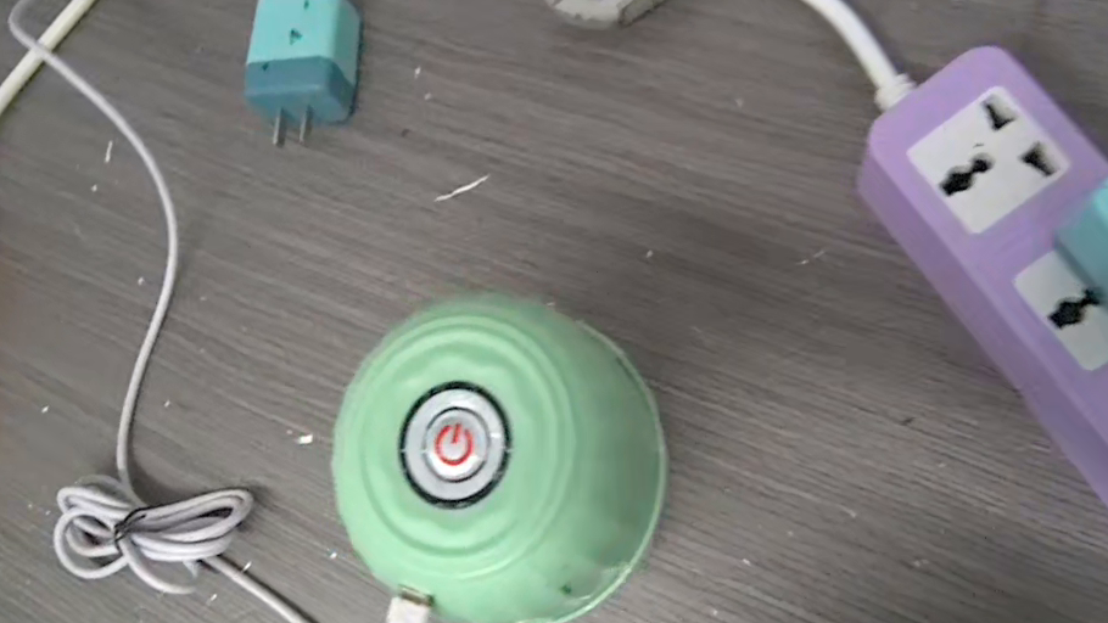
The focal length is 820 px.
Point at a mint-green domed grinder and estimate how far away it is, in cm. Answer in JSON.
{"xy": [503, 460], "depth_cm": 19.7}
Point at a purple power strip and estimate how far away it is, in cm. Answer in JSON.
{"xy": [981, 172], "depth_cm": 24.9}
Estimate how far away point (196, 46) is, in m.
0.389
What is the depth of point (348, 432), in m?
0.210
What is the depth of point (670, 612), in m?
0.287
